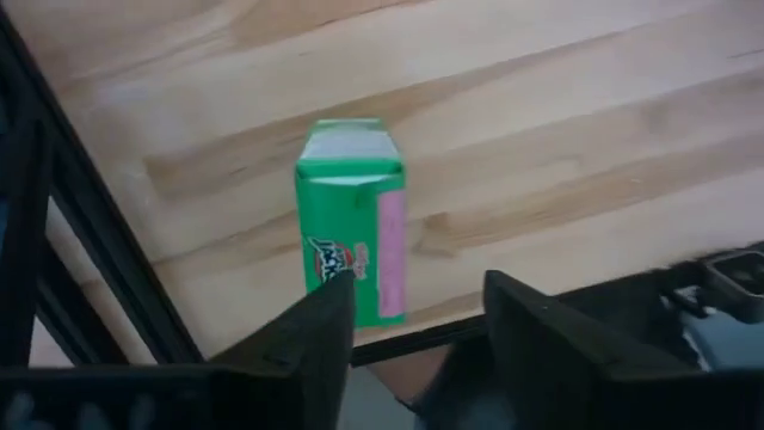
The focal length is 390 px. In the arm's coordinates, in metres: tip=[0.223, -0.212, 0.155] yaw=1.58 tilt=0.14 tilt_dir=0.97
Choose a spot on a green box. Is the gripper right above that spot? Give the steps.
Green box: at (349, 172)
Spot straight below the gripper: (400, 226)
Gap right in the image ~ -0.018 m
Gap up in the image ~ 0.021 m
Image right, in the arm's axes = (cos(yaw), sin(yaw)) = (cos(1.58), sin(1.58)) = (-0.009, 1.000)
Image up, in the arm's axes = (-sin(yaw), cos(yaw)) = (-1.000, -0.009)
Move = gap right * image right + gap up * image up = -0.018 * (-0.009, 1.000) + 0.021 * (-1.000, -0.009) = (-0.021, -0.018) m
New position = tip + move = (0.223, -0.212) + (-0.021, -0.018) = (0.202, -0.230) m
Length of the move = sqrt((-0.021)**2 + (-0.018)**2) = 0.028 m
Lined up (within 0.02 m)? 0.028 >= 0.02, so no
